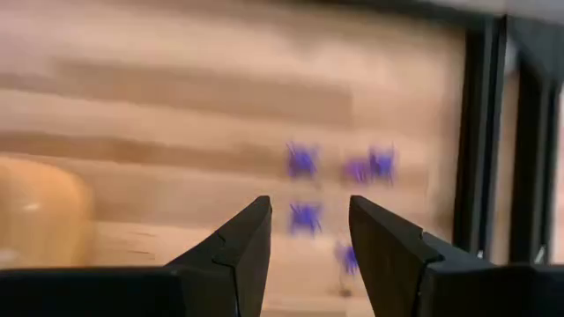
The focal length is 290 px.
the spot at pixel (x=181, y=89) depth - 21.8 centimeters
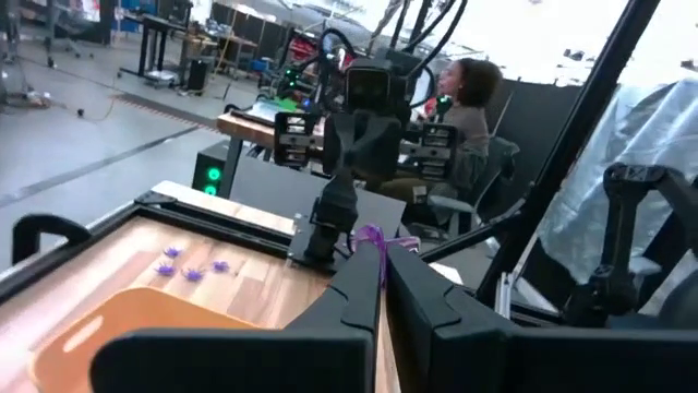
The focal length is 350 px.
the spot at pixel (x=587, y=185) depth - 247.4 centimeters
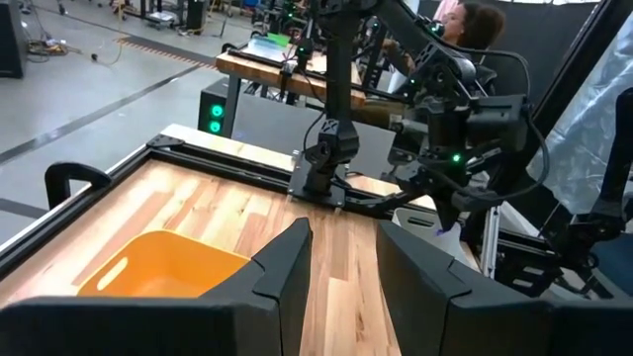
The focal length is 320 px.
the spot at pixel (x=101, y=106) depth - 267.1 centimeters
